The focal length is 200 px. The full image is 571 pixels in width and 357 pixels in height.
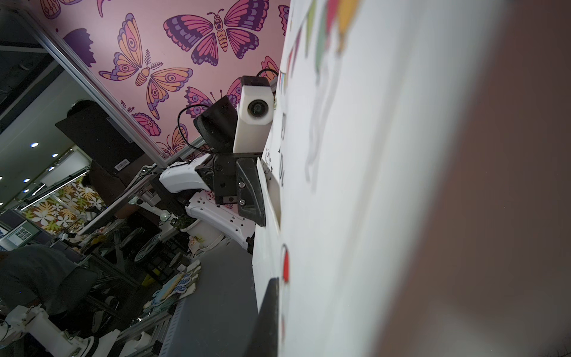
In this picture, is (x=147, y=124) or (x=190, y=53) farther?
(x=147, y=124)

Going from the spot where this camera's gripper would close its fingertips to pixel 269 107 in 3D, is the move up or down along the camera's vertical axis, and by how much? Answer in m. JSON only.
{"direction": "up", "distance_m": 0.116}

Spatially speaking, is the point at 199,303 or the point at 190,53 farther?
the point at 199,303

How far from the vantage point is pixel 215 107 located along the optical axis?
0.273 meters

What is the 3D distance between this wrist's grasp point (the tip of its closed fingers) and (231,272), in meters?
0.689

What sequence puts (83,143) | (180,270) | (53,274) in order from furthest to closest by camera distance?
(53,274) → (180,270) → (83,143)

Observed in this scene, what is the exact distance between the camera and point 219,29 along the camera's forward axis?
0.609m

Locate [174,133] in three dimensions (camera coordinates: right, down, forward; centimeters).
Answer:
(-38.2, -14.1, 72.4)

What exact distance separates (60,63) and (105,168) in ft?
1.088

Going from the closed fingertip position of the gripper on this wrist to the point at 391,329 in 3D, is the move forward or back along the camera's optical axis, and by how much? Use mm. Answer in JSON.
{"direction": "back", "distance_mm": 41}

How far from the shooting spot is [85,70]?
623mm

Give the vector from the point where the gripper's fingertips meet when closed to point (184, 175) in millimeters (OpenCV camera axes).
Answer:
(-187, -50, 293)

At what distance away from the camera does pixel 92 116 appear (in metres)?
0.738

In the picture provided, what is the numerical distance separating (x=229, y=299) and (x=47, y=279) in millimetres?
2242

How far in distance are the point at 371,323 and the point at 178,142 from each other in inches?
31.70

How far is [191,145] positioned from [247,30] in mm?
393

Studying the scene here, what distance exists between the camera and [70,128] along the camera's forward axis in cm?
70.3

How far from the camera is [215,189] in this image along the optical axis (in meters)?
0.244

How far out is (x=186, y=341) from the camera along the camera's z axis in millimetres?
81

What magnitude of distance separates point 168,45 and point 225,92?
204 millimetres

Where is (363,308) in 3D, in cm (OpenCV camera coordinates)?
(2.4, 3.5, 5.7)

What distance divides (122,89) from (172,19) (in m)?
0.268

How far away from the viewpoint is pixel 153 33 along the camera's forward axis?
60.2 centimetres

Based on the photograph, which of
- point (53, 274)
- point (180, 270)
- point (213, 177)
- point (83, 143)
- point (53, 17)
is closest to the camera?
point (213, 177)

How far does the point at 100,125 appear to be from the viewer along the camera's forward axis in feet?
2.465

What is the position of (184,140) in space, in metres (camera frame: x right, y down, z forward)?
(-0.336, -0.114, 0.702)

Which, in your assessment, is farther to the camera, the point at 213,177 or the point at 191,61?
the point at 191,61
